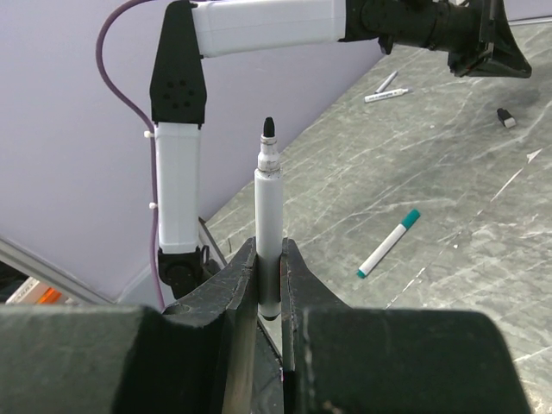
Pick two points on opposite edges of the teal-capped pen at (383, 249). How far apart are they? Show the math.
True span ≈ 12.4 cm
Edges: (359, 276), (418, 211)
Apparent span = sqrt((418 - 359)^2 + (276 - 211)^2) = 88 px
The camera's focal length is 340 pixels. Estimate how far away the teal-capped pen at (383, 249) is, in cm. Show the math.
Distance = focal length * true span / apparent span = 340 * 12.4 / 88 = 47.9 cm
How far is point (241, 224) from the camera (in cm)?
72.5
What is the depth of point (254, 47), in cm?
39.3
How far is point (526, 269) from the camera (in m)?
0.349
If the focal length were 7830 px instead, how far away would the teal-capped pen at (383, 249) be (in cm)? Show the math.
Distance = focal length * true span / apparent span = 7830 * 12.4 / 88 = 1103.3 cm
